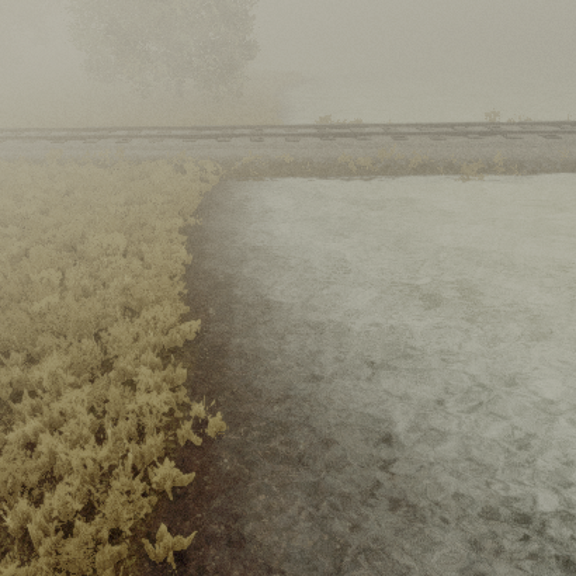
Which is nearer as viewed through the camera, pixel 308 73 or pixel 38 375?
pixel 38 375

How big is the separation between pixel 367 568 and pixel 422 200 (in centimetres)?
1192

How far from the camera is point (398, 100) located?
31.2 m

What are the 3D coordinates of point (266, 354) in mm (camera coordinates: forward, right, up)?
(7952, -420, -1120)

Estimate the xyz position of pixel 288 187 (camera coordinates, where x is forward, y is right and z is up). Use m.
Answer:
(15.34, -0.03, 3.50)

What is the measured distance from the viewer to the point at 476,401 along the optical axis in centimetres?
752

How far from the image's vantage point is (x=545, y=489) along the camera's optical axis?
6.34 metres

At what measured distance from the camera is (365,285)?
33.4 ft

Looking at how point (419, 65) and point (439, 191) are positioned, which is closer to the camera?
point (439, 191)

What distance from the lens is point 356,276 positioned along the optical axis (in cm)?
1052

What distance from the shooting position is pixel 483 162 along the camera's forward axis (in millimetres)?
16803

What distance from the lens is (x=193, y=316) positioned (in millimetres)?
8692

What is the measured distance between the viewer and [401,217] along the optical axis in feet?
45.0

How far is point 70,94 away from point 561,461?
112 ft

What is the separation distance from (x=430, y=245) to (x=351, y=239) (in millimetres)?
1992

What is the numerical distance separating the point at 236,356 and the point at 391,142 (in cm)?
1283

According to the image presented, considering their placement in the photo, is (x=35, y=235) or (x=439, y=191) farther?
(x=439, y=191)

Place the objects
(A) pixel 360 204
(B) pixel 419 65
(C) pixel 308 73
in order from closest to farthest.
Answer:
(A) pixel 360 204, (C) pixel 308 73, (B) pixel 419 65

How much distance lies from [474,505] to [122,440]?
4458mm

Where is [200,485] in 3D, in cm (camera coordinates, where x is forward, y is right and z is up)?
(578, -113, -243)

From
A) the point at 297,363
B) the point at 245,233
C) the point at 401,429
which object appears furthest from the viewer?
the point at 245,233

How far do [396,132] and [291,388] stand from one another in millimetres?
13908
